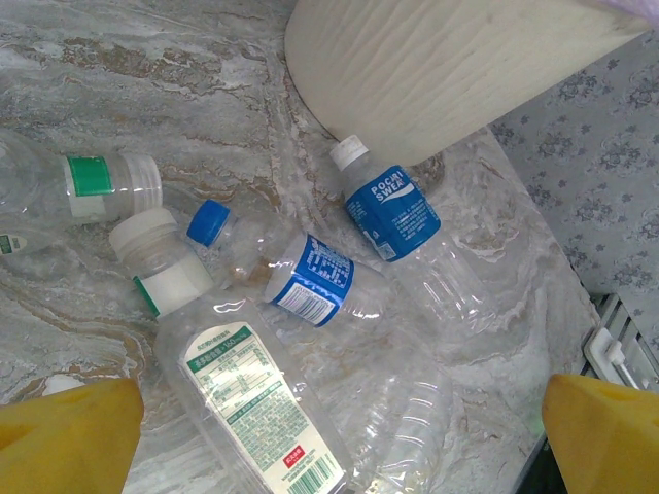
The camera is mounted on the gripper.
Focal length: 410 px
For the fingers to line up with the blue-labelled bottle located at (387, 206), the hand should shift 40 millimetres right.
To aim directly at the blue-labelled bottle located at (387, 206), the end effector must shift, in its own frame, down.
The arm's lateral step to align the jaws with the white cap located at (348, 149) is 8 millimetres right.
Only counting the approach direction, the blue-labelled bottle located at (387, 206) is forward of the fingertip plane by 255 millimetres.
